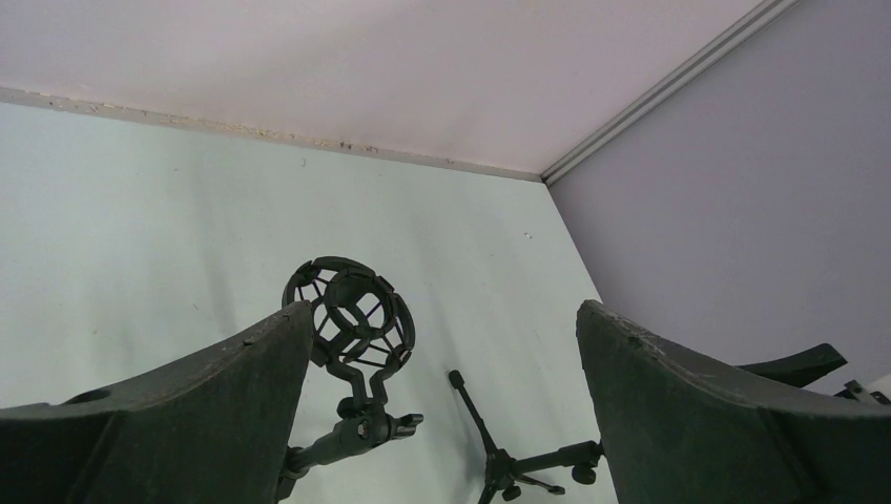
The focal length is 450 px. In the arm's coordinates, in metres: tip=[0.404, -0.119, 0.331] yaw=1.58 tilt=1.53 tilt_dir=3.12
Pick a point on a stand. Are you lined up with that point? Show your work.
Stand: pixel (580, 456)
Going straight down, the gripper lands at: (205, 476)
Offset right in the picture ≈ 0.294 m
Offset up in the picture ≈ 0.031 m
Picture right, in the arm's axes = (cos(yaw), sin(yaw)) = (cos(1.58), sin(1.58)) = (-0.009, 1.000)
Picture up, in the arm's axes = (-sin(yaw), cos(yaw)) = (-1.000, -0.009)
Move = offset right × picture right + offset up × picture up = 0.294 × (-0.009, 1.000) + 0.031 × (-1.000, -0.009) = (-0.034, 0.294) m
Goal = tip + move = (0.404, -0.119) + (-0.034, 0.294) = (0.370, 0.175) m
Distance to move = √((-0.034)² + 0.294²) = 0.296 m
Lined up (within 0.02 m)? 0.296 ≥ 0.02, so no
